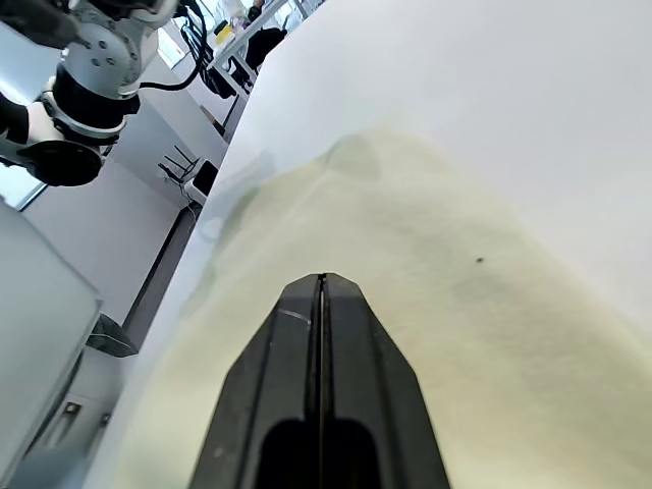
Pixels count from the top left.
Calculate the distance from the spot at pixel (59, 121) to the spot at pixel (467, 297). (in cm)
35.8 cm.
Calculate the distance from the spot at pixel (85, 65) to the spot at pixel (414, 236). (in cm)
29.3 cm.
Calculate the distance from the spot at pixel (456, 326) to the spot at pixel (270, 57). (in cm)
67.7 cm.
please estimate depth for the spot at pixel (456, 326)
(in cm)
9.0 cm.
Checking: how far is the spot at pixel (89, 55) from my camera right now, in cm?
23.3 cm.
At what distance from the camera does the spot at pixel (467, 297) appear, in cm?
9.3 cm.
